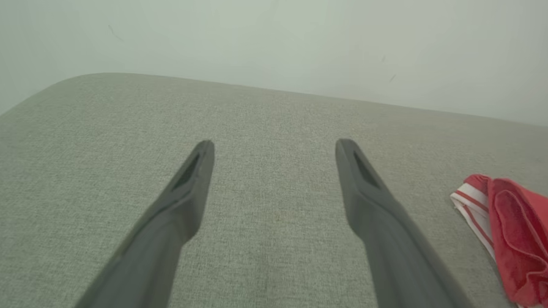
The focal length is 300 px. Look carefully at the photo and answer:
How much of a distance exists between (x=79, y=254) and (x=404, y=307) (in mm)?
210

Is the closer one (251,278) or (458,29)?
(251,278)

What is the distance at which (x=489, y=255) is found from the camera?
9.25 inches

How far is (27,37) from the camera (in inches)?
21.85

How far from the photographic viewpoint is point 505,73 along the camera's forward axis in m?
0.62

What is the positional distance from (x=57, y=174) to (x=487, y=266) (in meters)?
0.36

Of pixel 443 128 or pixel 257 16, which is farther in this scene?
pixel 257 16

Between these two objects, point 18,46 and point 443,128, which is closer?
point 443,128

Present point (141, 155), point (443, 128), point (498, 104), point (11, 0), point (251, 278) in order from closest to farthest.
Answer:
point (251, 278) < point (141, 155) < point (443, 128) < point (11, 0) < point (498, 104)

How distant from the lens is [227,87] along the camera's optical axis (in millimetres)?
451

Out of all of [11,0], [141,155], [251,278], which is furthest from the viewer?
[11,0]

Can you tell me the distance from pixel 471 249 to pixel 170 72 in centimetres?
58.0

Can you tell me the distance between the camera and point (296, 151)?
31.0 cm

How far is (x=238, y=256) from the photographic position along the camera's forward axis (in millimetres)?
209

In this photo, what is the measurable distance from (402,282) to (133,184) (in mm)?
235

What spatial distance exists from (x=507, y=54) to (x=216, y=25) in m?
0.61

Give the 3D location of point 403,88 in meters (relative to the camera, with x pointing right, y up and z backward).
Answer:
(0.283, 0.144, -0.637)

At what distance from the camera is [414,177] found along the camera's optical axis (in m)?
0.30

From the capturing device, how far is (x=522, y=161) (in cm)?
36.0

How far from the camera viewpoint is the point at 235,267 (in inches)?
7.99

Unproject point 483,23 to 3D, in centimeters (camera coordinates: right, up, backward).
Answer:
(41.9, 26.1, -56.8)

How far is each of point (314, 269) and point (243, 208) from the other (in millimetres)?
72

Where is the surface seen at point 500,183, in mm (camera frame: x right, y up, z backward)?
(187, -25, -241)
